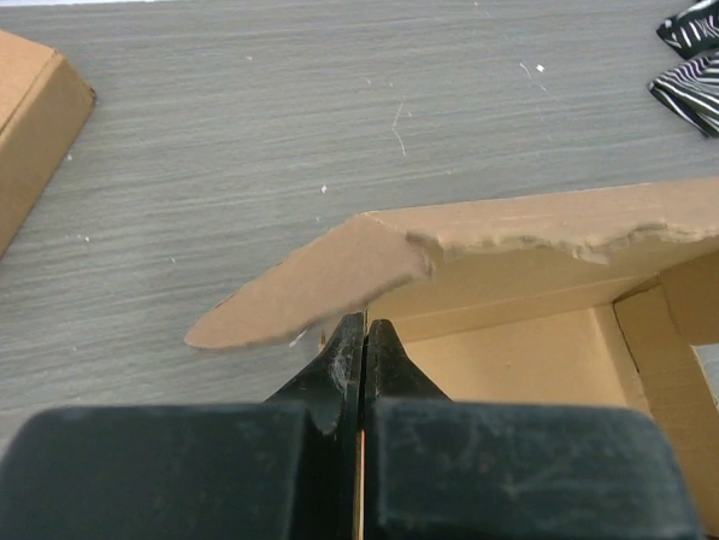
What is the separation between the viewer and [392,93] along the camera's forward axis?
43.4 cm

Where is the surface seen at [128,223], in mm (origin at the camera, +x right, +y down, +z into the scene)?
(-177, -36, 363)

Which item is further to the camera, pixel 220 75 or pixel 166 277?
pixel 220 75

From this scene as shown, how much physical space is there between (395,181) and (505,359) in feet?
0.56

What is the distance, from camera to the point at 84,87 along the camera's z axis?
367mm

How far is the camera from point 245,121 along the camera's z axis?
0.40 meters

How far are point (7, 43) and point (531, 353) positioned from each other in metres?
0.44

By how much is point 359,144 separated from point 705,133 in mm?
358

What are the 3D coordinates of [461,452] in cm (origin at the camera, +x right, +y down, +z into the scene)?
(0.7, 1.3, 3.2)

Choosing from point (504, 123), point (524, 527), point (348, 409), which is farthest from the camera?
point (504, 123)

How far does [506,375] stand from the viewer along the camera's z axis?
359 mm

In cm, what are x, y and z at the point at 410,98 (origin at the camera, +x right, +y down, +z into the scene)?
(4.7, -15.8, 43.5)

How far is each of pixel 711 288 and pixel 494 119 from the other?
0.24 m

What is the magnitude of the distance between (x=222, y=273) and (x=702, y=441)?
37.2 cm

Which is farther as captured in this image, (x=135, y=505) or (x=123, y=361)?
(x=123, y=361)

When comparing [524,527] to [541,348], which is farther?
[541,348]

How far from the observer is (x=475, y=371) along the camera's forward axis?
0.36 metres

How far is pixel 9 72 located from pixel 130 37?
4.80 inches

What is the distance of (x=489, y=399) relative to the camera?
0.35 metres

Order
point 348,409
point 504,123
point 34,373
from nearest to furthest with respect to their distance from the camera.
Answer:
1. point 348,409
2. point 34,373
3. point 504,123

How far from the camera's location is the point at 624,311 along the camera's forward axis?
0.37 metres

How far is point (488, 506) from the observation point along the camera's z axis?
0.03 meters

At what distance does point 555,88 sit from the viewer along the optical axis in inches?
18.20
